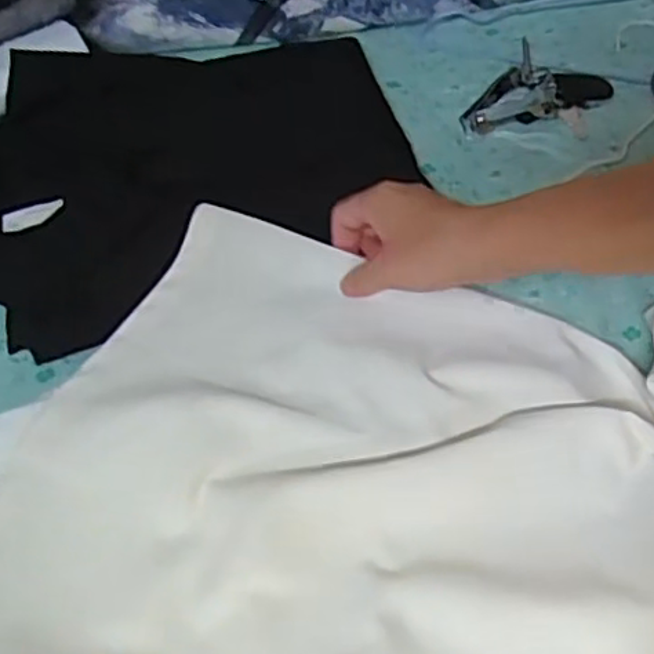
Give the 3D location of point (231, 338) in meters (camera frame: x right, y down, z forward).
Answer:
(-0.059, 0.006, 0.536)

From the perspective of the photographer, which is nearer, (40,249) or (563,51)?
(40,249)

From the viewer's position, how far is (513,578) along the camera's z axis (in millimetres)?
427

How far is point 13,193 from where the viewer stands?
24.56 inches

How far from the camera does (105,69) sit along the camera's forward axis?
2.194 feet

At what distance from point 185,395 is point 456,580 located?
0.636 ft

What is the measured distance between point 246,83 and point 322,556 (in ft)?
1.281

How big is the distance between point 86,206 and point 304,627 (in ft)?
1.103

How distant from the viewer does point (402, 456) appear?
47.7 cm

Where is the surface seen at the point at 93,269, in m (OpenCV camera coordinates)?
(-0.158, -0.042, 0.588)

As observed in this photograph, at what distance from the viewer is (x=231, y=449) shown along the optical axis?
495 mm

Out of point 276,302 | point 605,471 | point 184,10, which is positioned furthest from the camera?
point 184,10

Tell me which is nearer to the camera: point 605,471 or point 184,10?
point 605,471

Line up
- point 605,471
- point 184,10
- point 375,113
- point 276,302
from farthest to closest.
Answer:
point 184,10, point 375,113, point 276,302, point 605,471

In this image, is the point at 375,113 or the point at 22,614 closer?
the point at 22,614

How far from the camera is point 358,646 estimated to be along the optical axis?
0.429m

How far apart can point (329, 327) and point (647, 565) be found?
0.234m

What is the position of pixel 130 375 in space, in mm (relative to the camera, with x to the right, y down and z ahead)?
(-117, 28, 524)

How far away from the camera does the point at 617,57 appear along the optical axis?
26.49 inches

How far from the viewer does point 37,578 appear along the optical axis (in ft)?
1.552

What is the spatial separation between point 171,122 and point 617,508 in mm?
430

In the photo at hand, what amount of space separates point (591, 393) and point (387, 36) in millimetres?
420

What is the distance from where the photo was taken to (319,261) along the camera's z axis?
0.544 metres
